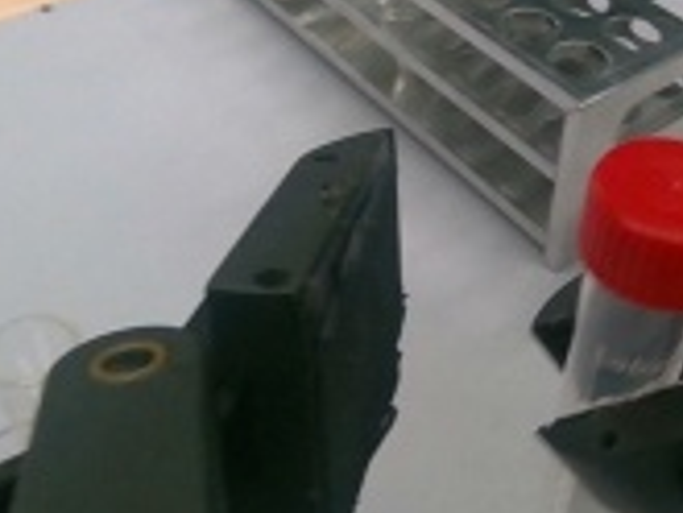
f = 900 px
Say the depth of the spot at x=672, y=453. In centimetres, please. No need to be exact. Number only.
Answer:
11
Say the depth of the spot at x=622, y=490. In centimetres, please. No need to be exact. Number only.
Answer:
12
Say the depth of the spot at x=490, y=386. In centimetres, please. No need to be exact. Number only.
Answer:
27
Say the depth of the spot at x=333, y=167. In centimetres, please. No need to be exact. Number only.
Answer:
10
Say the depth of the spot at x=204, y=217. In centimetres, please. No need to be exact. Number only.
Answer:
33
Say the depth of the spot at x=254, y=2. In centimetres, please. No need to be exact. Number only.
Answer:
42
